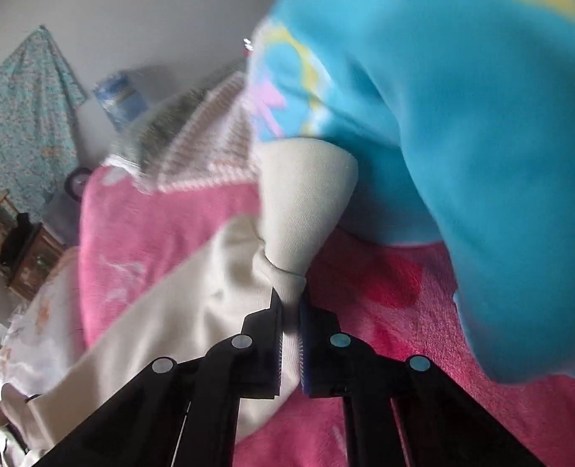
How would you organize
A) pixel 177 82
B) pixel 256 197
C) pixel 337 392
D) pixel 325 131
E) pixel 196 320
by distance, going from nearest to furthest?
1. pixel 337 392
2. pixel 325 131
3. pixel 196 320
4. pixel 256 197
5. pixel 177 82

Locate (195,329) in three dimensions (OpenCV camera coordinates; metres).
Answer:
(-0.062, 0.065, 0.159)

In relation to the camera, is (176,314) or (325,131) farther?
(176,314)

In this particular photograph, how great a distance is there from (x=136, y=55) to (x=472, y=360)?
196.1cm

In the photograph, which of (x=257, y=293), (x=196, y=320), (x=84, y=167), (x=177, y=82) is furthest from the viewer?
(x=177, y=82)

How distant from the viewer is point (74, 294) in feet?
1.029

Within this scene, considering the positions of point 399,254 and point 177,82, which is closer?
point 399,254

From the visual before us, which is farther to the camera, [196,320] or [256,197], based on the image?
[256,197]

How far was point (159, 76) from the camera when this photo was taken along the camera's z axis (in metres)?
1.349

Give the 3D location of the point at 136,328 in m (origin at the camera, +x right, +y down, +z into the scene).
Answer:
(-0.126, 0.080, 0.179)

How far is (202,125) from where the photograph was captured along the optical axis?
1.178ft

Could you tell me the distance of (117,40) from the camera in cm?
102.0

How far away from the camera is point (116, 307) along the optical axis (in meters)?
0.220

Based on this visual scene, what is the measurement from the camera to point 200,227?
0.267m

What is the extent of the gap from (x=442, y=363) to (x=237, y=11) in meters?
2.165

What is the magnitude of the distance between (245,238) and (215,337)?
6.6 centimetres

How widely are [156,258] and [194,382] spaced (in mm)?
222

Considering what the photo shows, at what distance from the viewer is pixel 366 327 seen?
15.6 cm

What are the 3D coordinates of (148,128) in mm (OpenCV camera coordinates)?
(-241, -180, 373)

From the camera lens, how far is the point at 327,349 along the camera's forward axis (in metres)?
0.073

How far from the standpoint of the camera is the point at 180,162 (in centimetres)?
32.7

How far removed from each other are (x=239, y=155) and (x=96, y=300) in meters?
0.248

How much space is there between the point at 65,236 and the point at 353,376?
6.350 ft
